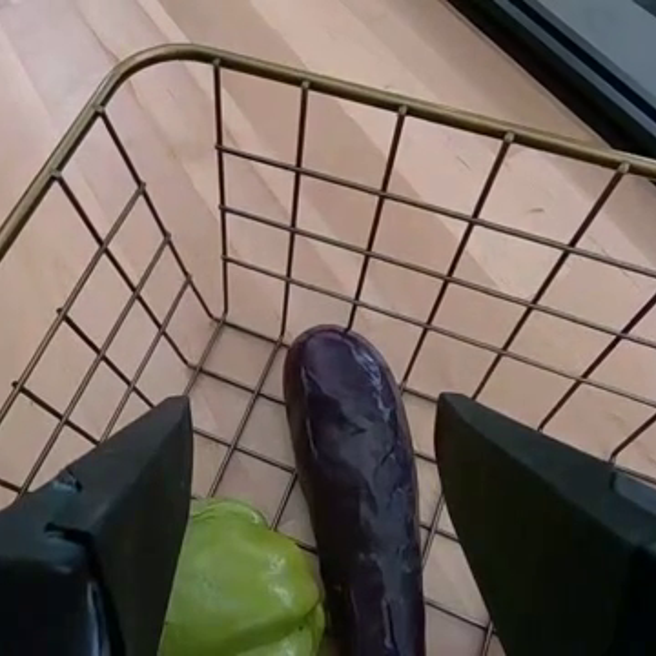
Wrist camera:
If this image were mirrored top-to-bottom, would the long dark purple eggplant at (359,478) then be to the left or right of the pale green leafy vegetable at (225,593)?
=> right
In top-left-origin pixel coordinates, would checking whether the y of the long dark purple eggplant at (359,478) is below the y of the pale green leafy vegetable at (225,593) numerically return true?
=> yes
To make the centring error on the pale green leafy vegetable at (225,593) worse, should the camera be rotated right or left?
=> right
